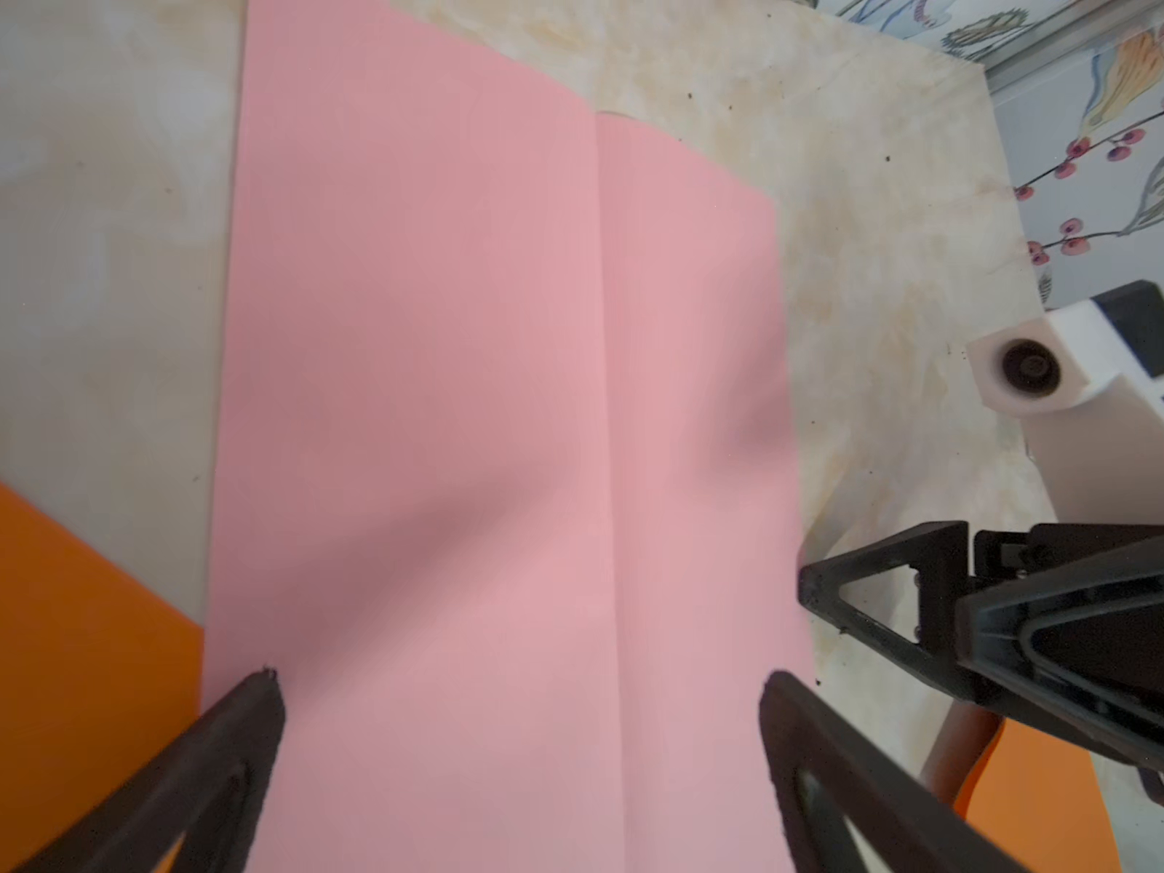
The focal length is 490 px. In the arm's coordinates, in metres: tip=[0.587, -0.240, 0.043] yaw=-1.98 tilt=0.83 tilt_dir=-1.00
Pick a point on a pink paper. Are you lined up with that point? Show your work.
Pink paper: at (468, 543)
Spot straight below the gripper: (463, 668)
Error right in the picture ≈ 0.000 m
Error up in the picture ≈ 0.027 m
Picture right, in the arm's axes = (cos(yaw), sin(yaw)) = (cos(-1.98), sin(-1.98)) = (-0.398, -0.917)
Picture up, in the arm's axes = (-sin(yaw), cos(yaw)) = (0.917, -0.398)
Move = error right · picture right + error up · picture up = 0.000 · (-0.398, -0.917) + 0.027 · (0.917, -0.398) = (0.025, -0.011) m
Goal = tip + move = (0.587, -0.240) + (0.025, -0.011) = (0.612, -0.251) m
Length of the move = √(0.025² + (-0.011)²) = 0.027 m
Lined up (within 0.02 m)? 0.027 ≥ 0.02, so no
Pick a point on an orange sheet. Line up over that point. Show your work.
Orange sheet: at (17, 668)
Spot straight below the gripper: (463, 668)
Error right in the picture ≈ -0.080 m
Error up in the picture ≈ 0.010 m
Picture right, in the arm's axes = (cos(yaw), sin(yaw)) = (cos(-1.98), sin(-1.98)) = (-0.398, -0.917)
Picture up, in the arm's axes = (-sin(yaw), cos(yaw)) = (0.917, -0.398)
Move = error right · picture right + error up · picture up = -0.080 · (-0.398, -0.917) + 0.010 · (0.917, -0.398) = (0.041, 0.069) m
Goal = tip + move = (0.587, -0.240) + (0.041, 0.069) = (0.628, -0.171) m
Length of the move = √(0.041² + 0.069²) = 0.080 m
Lined up before moving (within 0.02 m)? 0.080 ≥ 0.02, so no
